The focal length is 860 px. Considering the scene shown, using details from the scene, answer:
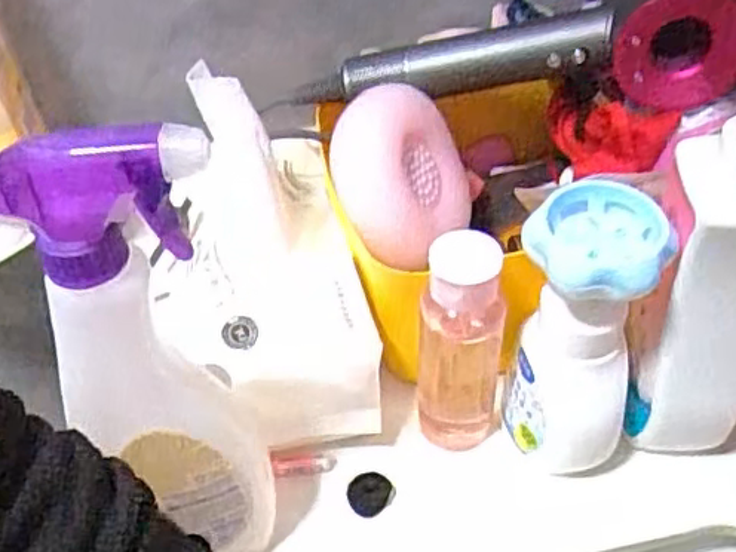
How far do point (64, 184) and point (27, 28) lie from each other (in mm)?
326

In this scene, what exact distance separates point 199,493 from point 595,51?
14.69 inches

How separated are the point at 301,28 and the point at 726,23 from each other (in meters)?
0.294

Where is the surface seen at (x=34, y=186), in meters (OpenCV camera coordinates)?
(-0.116, -0.031, 0.294)

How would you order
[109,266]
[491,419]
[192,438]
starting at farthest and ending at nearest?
[491,419], [192,438], [109,266]

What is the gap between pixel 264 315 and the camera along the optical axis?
0.514m

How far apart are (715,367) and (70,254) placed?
1.154ft

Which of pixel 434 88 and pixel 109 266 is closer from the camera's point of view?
pixel 109 266

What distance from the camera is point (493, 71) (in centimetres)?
58.3

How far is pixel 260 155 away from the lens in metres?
0.523

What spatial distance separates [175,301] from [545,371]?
0.226 metres

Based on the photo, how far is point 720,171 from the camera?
41.4cm

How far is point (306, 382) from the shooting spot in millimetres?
503

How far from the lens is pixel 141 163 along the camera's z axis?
291 mm

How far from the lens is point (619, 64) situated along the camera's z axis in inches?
21.71

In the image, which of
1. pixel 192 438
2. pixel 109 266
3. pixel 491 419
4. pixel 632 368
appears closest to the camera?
pixel 109 266

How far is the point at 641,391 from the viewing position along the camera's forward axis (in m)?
0.513

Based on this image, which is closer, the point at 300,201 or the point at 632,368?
the point at 632,368

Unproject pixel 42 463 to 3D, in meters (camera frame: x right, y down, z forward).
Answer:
(-0.096, 0.056, 0.251)

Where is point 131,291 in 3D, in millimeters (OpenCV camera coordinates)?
(-94, 6, 340)

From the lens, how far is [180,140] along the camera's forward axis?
0.951 ft

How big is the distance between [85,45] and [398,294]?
0.273 m

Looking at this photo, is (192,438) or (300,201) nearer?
(192,438)
